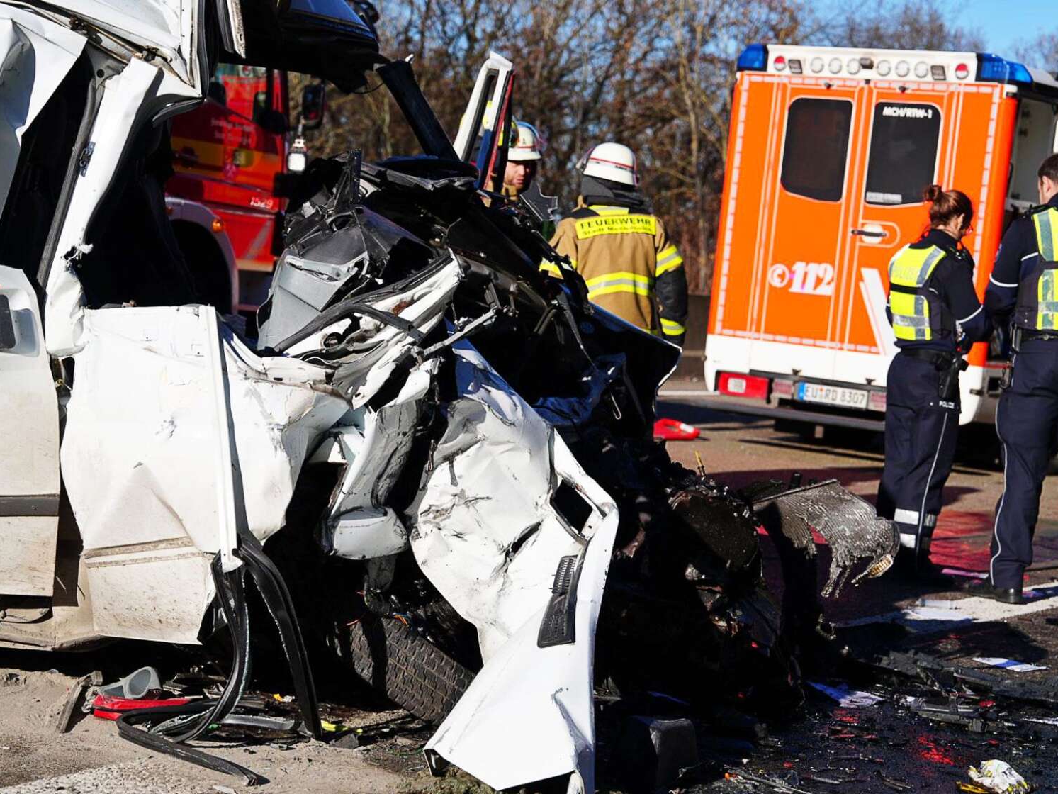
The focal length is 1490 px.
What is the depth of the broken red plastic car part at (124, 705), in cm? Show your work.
Edges: (94, 696), (196, 699)
Physical size ≈ 26.2 cm
Size in pixels = √((196 − 94)² + (699 − 696)²) = 102 px
Depth = focal length × physical size / size in pixels = 1490 × 26.2 / 102 = 382.7 cm
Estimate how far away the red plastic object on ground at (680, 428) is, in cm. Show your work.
Edges: (654, 426), (700, 434)
Physical size ≈ 33.0 cm
Size in pixels = √((700 − 654)² + (434 − 426)²) = 47 px
Depth = focal length × physical size / size in pixels = 1490 × 33.0 / 47 = 1046.2 cm
